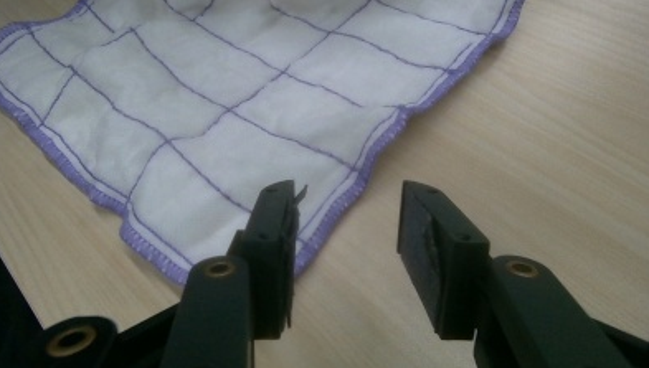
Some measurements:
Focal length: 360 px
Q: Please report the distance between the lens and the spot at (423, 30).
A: 9.0 inches
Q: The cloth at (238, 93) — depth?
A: 8.2 inches
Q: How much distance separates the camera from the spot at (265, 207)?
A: 3.4 inches
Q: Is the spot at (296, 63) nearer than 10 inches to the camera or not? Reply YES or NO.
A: YES
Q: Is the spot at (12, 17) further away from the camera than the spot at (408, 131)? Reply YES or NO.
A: YES
